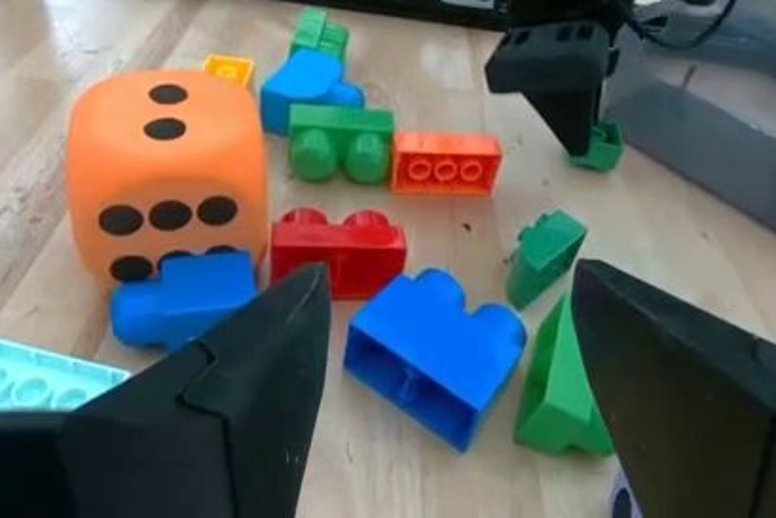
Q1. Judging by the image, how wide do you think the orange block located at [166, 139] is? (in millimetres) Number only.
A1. 78

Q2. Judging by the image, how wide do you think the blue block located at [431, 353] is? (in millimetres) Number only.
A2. 65

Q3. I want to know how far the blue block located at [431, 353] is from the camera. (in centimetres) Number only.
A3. 24.7

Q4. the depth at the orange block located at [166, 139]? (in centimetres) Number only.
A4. 25.0

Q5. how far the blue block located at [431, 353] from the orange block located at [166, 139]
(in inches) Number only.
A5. 5.4

